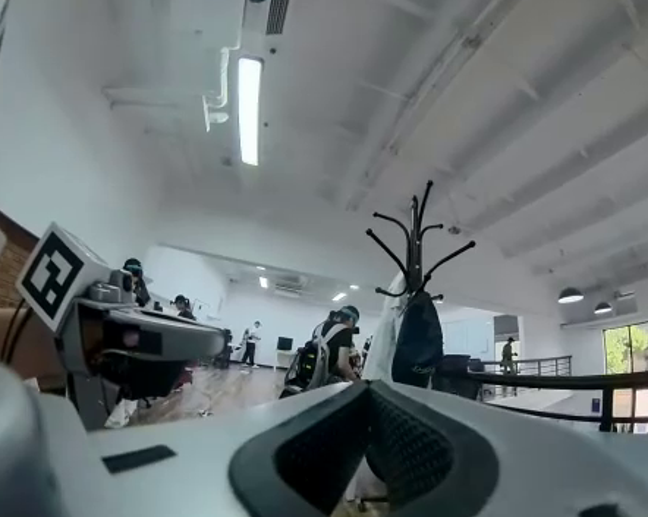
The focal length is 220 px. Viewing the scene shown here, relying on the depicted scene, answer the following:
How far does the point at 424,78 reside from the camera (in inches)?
65.62

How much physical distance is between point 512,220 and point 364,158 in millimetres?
3094

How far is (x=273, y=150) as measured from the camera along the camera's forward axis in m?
2.977

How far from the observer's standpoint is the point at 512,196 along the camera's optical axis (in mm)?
2859

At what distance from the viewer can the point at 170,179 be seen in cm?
344.5

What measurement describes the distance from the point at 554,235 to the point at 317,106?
4824 mm

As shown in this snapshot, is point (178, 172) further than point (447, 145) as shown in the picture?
Yes

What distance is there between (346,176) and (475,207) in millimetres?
2355

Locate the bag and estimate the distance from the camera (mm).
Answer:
[415,337], 539 mm

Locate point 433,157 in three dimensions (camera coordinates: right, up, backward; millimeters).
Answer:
(1421, 1408, -2647)

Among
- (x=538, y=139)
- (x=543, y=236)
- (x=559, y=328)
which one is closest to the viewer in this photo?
(x=538, y=139)

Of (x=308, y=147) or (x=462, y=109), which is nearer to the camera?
(x=462, y=109)

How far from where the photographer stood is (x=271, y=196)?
147.37 inches

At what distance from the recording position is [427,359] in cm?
50.3

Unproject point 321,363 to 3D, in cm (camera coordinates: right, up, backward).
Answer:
(-3.4, -74.0, -147.3)

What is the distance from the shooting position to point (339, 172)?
3.206 meters

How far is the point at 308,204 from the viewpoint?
12.584 feet

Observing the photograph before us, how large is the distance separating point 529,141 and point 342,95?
239.8 centimetres
